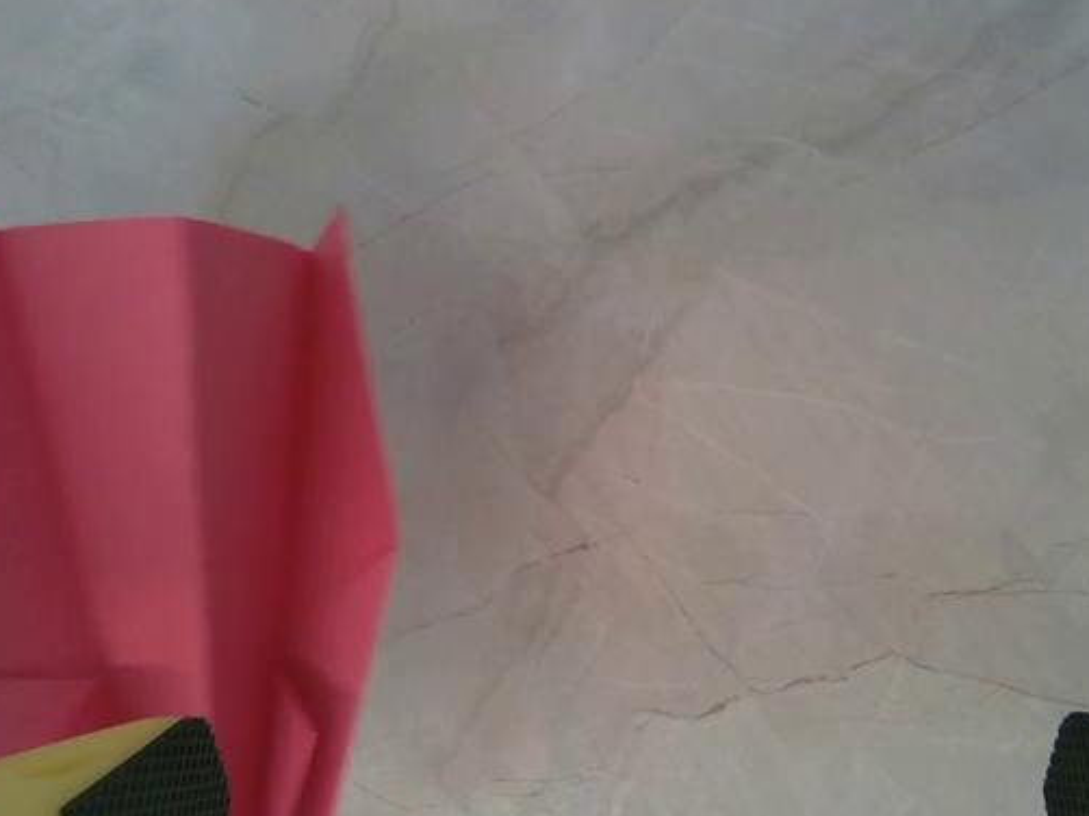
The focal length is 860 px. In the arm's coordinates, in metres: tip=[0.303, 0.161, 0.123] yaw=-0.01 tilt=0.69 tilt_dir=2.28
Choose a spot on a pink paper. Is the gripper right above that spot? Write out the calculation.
Pink paper: at (170, 537)
Spot straight below the gripper: (873, 607)
Gap right in the image ≈ -0.112 m
Gap up in the image ≈ 0.019 m
Image right, in the arm's axes = (cos(yaw), sin(yaw)) = (cos(-0.01), sin(-0.01)) = (1.000, -0.010)
Image up, in the arm's axes = (-sin(yaw), cos(yaw)) = (0.010, 1.000)
Move = gap right × image right + gap up × image up = -0.112 × (1.000, -0.010) + 0.019 × (0.010, 1.000) = (-0.112, 0.020) m
Target = tip + move = (0.303, 0.161) + (-0.112, 0.020) = (0.191, 0.181) m
Length of the move = √((-0.112)² + 0.020²) = 0.114 m
Lined up (within 0.02 m)? 0.114 ≥ 0.02, so no
